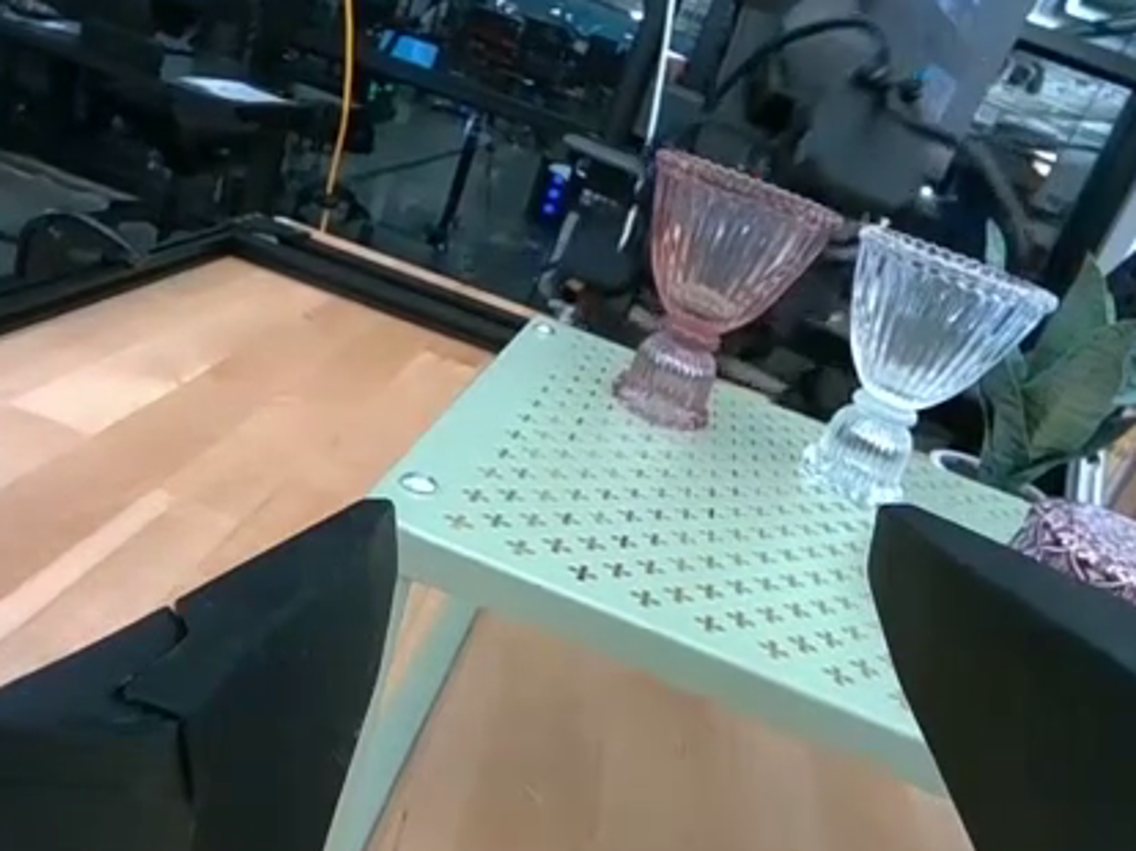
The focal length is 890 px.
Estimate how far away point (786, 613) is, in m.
0.226
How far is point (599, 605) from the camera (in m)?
0.201
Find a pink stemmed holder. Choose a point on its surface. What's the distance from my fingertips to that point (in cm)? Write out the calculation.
Where the fingertips would meet: pixel (630, 541), depth ≈ 11.0 cm
Pink stemmed holder: pixel (739, 234), depth ≈ 29.3 cm
Ahead = object depth − fingertip depth = 29.3 − 11.0 = 18.3 cm
Right of the fingertips ≈ 5.3 cm
Down from the fingertips ≈ -6.9 cm
Total distance = √(ahead² + right² + down²) = √(18.3² + 5.3² + (-6.9)²) = 20.3 cm
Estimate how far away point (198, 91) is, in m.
2.022
